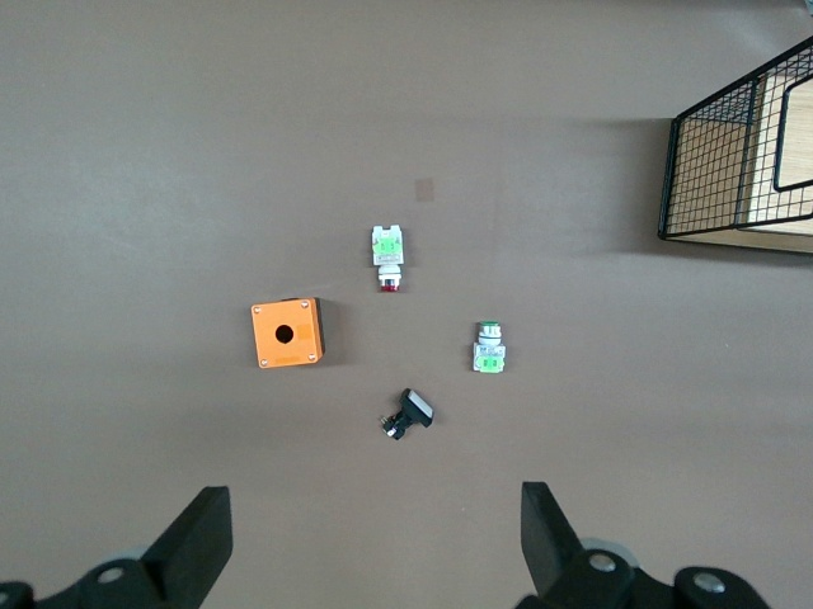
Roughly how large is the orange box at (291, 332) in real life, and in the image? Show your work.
True span ≈ 7.8 cm
Edges: (255, 336), (321, 329)
Apparent span = √((321 - 255)² + (336 - 329)²) = 66 px
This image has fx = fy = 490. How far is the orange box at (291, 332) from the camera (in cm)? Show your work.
Depth = focal length · true span / apparent span = 490 · 7.8 / 66 = 57.9 cm
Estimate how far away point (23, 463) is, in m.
0.661
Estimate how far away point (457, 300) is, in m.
0.649
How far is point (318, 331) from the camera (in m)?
0.607
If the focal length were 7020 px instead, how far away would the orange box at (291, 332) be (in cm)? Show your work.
Depth = focal length · true span / apparent span = 7020 · 7.8 / 66 = 829.6 cm
